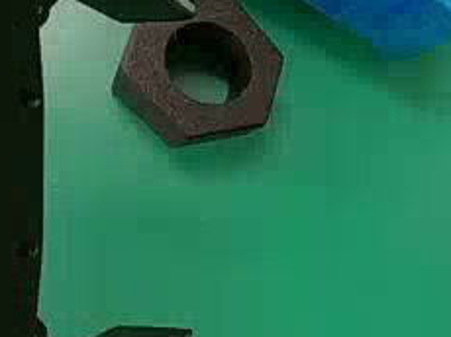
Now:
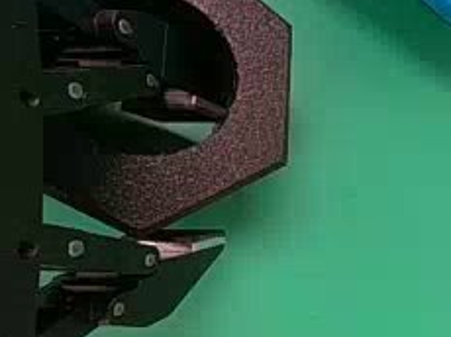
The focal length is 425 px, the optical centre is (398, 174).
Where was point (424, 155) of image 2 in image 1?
[364, 132]
